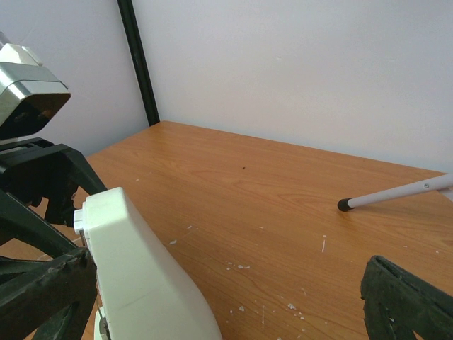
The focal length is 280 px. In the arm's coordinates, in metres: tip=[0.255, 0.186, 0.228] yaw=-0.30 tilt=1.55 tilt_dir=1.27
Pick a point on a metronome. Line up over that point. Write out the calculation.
Metronome: pixel (141, 283)
Spot straight below the gripper: below the picture
Offset right in the picture ≈ -0.059 m
Offset up in the picture ≈ 0.045 m
Picture right, in the arm's axes = (cos(yaw), sin(yaw)) = (cos(-0.30), sin(-0.30)) = (0.955, -0.296)
Picture up, in the arm's axes = (-sin(yaw), cos(yaw)) = (0.296, 0.955)
Move = offset right × picture right + offset up × picture up = -0.059 × (0.955, -0.296) + 0.045 × (0.296, 0.955) = (-0.043, 0.060) m
New position = tip + move = (0.255, 0.186) + (-0.043, 0.060) = (0.212, 0.246) m
Distance to move = √((-0.043)² + 0.060²) = 0.074 m
Already lined up (within 0.02 m)? 0.074 ≥ 0.02, so no
